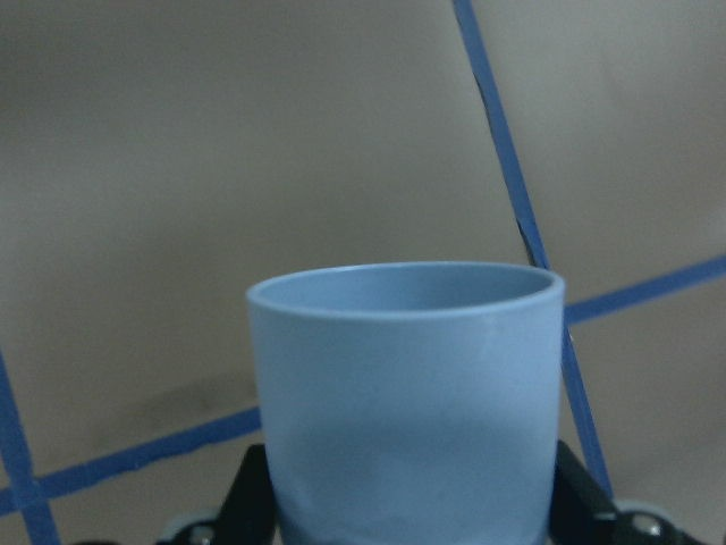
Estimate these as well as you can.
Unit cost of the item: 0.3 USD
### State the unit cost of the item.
0.3 USD

### Judging by depth only, is pixel (453, 28) nearer to the viewer than the cup seen at (407, 387)?
No.

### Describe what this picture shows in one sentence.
A plain light blue cup sits between dark gripper fingers in front of a greyish-beige surface crossed by blue lines.

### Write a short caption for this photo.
Light blue cup above a taped surface

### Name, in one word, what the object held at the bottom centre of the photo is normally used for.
Drinking

